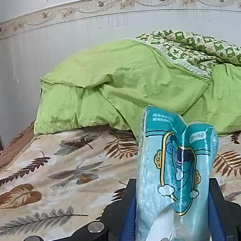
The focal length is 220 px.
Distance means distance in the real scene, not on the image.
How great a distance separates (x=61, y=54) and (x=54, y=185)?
72.8 cm

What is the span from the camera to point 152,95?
0.73 metres

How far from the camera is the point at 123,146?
72.6cm

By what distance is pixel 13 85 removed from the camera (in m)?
1.15

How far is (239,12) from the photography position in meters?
0.92

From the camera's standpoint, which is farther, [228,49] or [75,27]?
[75,27]

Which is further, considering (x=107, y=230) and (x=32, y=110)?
(x=32, y=110)

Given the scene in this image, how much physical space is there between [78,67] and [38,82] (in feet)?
1.27

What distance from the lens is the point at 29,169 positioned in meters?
0.66

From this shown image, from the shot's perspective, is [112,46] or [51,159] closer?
[51,159]

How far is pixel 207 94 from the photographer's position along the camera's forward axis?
2.516 ft

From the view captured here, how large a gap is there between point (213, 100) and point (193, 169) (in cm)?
72.6

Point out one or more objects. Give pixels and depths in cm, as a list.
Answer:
- teal tissue pack (174, 176): 10.0 cm

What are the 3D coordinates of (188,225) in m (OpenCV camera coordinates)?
(0.029, 0.049, 0.090)

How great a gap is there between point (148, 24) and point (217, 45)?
13.73 inches

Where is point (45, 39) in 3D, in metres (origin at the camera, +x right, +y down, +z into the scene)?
(-0.409, -0.413, 1.055)

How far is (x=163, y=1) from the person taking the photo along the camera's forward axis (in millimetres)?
947

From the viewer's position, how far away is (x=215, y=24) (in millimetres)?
955
